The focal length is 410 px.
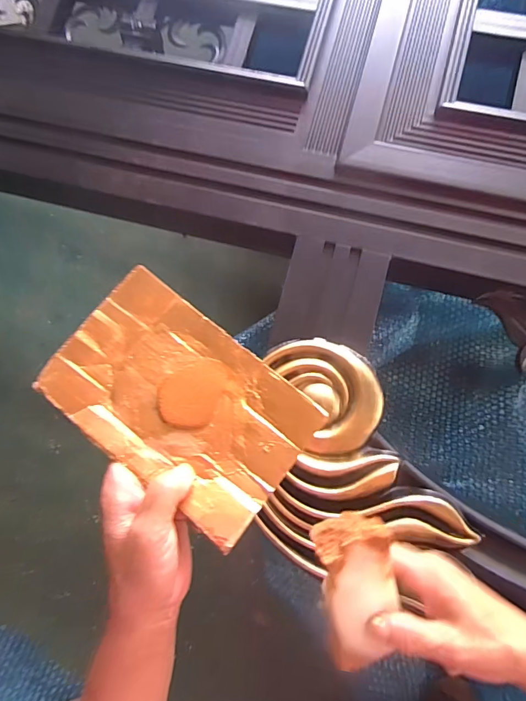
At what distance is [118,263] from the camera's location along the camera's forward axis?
732mm

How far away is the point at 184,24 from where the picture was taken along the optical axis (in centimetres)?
53.8

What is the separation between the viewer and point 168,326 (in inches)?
11.65

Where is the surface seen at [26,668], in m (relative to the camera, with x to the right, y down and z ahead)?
(-0.350, 0.471, 0.609)

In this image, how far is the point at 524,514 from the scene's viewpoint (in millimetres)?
653

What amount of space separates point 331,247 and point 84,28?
45.3cm

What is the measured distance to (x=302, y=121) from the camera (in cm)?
46.2

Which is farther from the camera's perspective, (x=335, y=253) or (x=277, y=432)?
(x=335, y=253)

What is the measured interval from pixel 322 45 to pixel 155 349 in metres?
0.417

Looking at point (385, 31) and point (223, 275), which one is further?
point (223, 275)

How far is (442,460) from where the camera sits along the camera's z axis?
68.7 centimetres

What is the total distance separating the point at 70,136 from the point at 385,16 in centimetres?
38.7

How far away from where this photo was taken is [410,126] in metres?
0.451

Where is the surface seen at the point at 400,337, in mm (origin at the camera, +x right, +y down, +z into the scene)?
(228, -22, 686)

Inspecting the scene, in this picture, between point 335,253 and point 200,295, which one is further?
point 200,295

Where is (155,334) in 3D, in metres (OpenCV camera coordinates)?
(-0.077, -0.011, 0.294)

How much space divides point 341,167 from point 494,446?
0.516 m

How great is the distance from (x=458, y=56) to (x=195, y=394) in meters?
0.477

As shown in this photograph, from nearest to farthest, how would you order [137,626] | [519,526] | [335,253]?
1. [137,626]
2. [335,253]
3. [519,526]

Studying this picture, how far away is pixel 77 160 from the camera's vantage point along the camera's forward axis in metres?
0.470

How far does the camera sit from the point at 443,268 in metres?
0.442

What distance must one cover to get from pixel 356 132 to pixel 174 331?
0.321 meters

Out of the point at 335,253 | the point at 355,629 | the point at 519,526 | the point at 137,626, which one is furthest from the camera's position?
the point at 519,526
